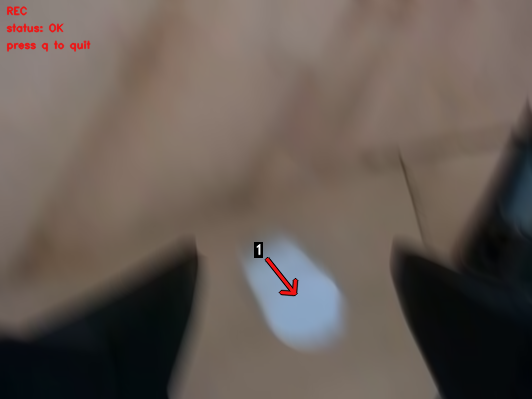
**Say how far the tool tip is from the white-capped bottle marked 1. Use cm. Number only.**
7.0

